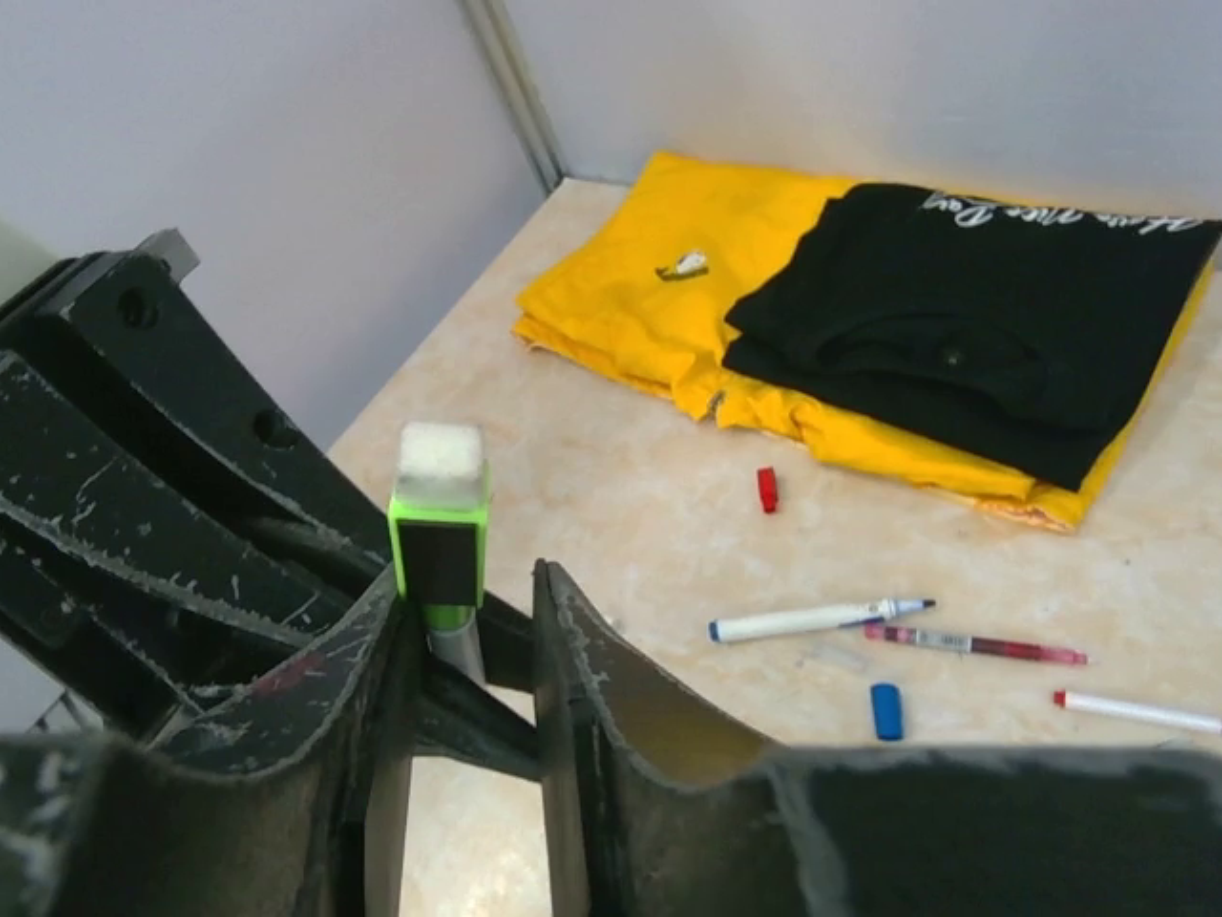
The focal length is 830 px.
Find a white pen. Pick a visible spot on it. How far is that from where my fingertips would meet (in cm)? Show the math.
Where the fingertips would meet: at (478, 578), depth ≈ 14.9 cm
White pen: at (841, 616), depth ≈ 52.6 cm
Ahead = object depth - fingertip depth = 52.6 - 14.9 = 37.7 cm
Right of the fingertips ≈ 22.1 cm
Down from the fingertips ≈ 7.6 cm
Straight-line distance = sqrt(ahead^2 + right^2 + down^2) = sqrt(37.7^2 + 22.1^2 + 7.6^2) = 44.4 cm
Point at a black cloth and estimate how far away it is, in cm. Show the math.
Pixel: (969, 316)
Opposite edges: (804, 235), (1157, 360)
Size in pixels = sqrt((1157 - 804)^2 + (360 - 235)^2) = 374 px
Physical size ≈ 26.1 cm
Distance = focal length * physical size / size in pixels = 830 * 26.1 / 374 = 57.9 cm
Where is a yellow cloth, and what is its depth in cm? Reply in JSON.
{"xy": [638, 325], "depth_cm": 72.0}
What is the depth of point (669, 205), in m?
0.811
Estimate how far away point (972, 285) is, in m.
0.591
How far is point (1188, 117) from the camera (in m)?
0.530
